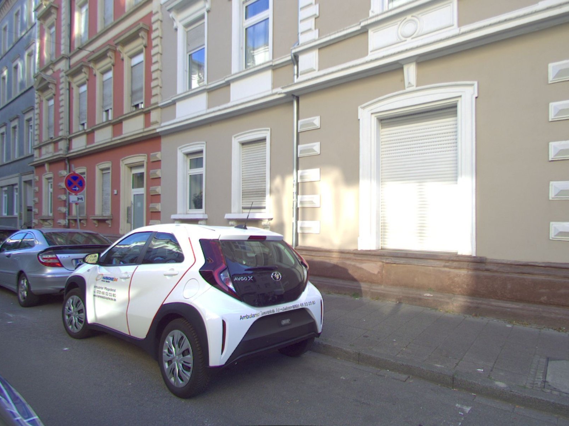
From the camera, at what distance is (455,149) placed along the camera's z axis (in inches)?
235

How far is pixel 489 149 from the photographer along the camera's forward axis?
17.7 ft

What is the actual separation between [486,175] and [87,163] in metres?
14.8

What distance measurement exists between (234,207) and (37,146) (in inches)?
559

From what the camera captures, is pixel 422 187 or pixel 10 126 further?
pixel 10 126

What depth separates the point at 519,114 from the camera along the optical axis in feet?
16.8

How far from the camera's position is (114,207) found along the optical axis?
13.1m

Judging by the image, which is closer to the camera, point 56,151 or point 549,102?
point 549,102

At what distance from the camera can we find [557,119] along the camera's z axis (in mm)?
4875

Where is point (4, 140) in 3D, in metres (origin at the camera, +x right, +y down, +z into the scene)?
(-18.20, -4.62, 22.96)

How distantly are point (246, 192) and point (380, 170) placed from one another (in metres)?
3.69

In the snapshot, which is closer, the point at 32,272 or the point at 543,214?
the point at 543,214

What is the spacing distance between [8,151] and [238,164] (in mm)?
20376

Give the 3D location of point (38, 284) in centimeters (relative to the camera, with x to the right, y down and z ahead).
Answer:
(-422, 119, 608)

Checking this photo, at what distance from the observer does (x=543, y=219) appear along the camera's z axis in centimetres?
496

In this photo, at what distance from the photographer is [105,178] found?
14012 millimetres

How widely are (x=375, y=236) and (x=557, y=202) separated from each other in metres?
2.73

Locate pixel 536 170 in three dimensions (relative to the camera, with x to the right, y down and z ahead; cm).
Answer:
(356, -58, 502)

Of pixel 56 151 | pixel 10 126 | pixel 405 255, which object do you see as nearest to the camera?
pixel 405 255

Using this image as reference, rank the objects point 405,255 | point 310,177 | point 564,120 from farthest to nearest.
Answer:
point 310,177, point 405,255, point 564,120

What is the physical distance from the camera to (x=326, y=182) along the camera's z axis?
23.6ft

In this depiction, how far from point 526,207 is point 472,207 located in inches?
27.5

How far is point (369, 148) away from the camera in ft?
21.7
